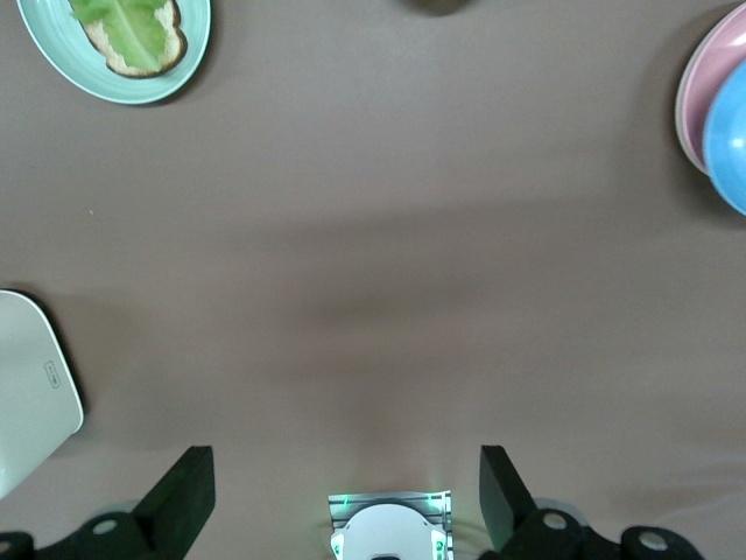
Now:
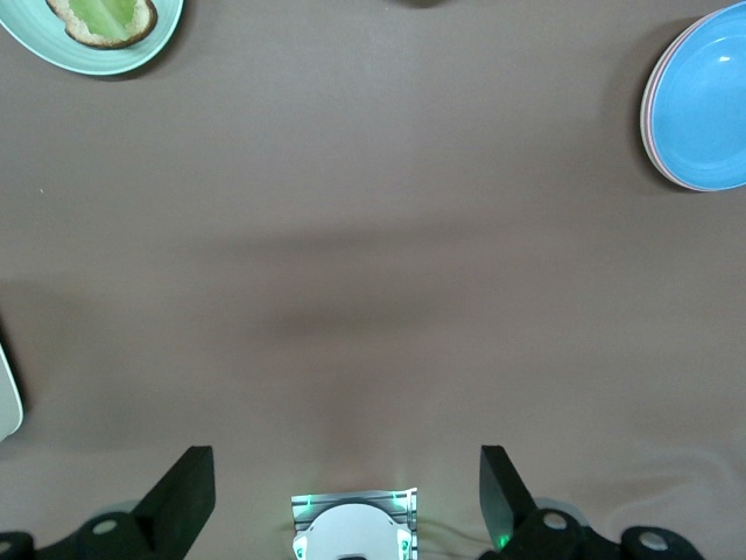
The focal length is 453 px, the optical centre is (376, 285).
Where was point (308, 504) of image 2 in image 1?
[344, 503]
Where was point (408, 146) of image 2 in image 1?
[432, 154]
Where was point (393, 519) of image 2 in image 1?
[427, 520]
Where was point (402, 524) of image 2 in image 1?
[437, 525]
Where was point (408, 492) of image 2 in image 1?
[442, 494]
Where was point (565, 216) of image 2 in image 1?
[597, 217]
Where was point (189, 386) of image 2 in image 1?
[229, 390]
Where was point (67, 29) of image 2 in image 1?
[107, 63]
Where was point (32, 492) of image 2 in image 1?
[94, 486]
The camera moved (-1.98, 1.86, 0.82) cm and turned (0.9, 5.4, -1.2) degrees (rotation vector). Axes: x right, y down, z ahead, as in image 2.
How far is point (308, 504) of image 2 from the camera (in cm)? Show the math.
Match in image 1: (344, 503)
Lens distortion: small
With the camera's turn undone = (344, 503) rotated by (-0.9, -5.4, 1.2) degrees = (296, 513)
Shift in x = 296 - 308 = -12 px
Pixels from centre = 296 - 376 = -80 px
Depth = (focal length × move right - pixels from centre × move ahead) / shift = (453 × (-1.98) - (-80) × 0.82) / (-12) = (-896.94 - (-65.6)) / (-12) = -831.34 / (-12) = 69.3 cm
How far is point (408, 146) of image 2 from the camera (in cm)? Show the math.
Match in image 1: (432, 154)
Lens distortion: small
With the camera's turn undone = (432, 154) rotated by (-0.9, -5.4, 1.2) degrees = (391, 163)
Shift in x = 391 - 408 = -17 px
Pixels from centre = 391 - 376 = 15 px
Depth = (focal length × move right - pixels from centre × move ahead) / shift = (453 × (-1.98) - 15 × 0.82) / (-17) = (-896.94 - 12.3) / (-17) = -909.24 / (-17) = 53.5 cm
